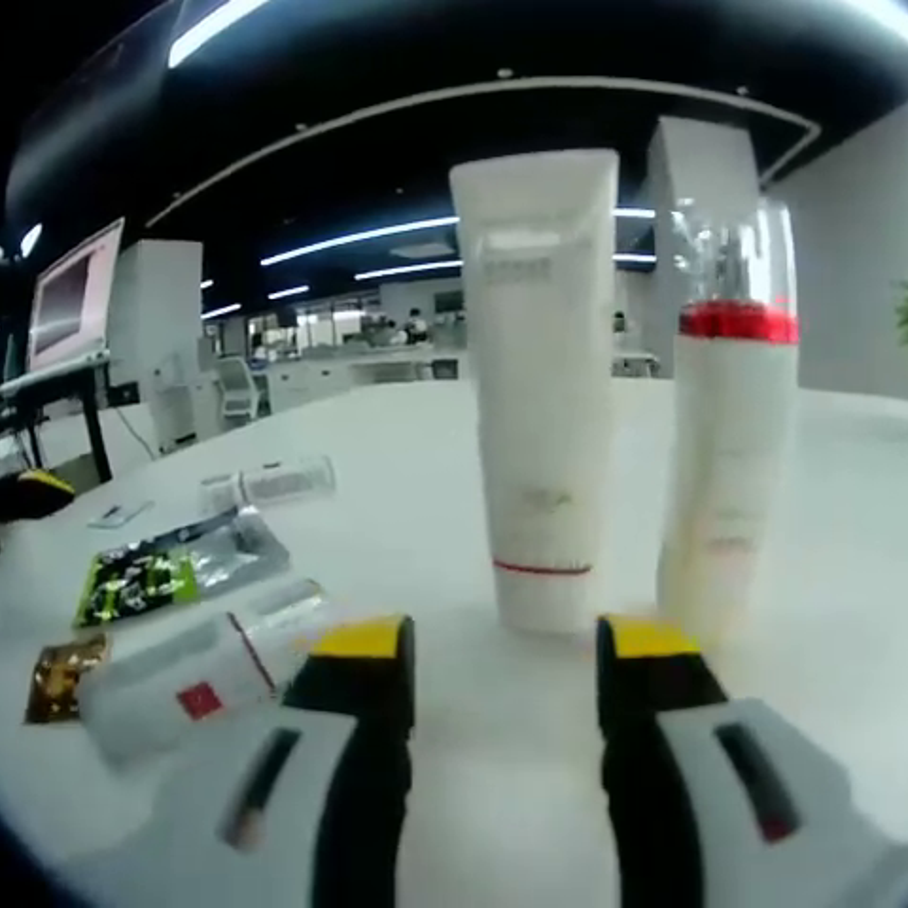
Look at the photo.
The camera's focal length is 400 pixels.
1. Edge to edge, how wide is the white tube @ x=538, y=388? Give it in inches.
Best guess: 1.8 in.
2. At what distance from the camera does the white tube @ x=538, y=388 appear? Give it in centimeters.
That's 12.7 cm.
